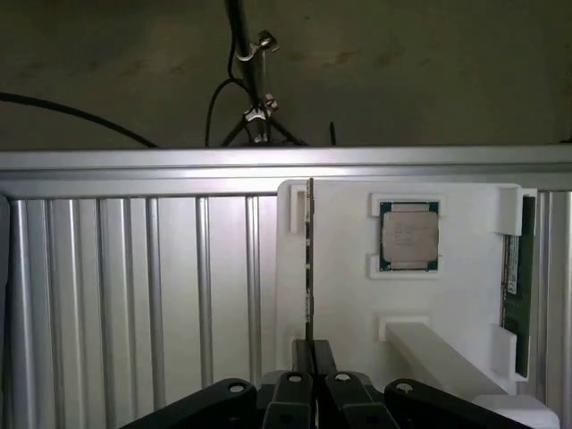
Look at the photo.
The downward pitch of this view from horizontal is 87°.
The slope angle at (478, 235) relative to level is 1°.
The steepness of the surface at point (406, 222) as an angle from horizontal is 2°.
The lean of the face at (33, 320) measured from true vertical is 90°.
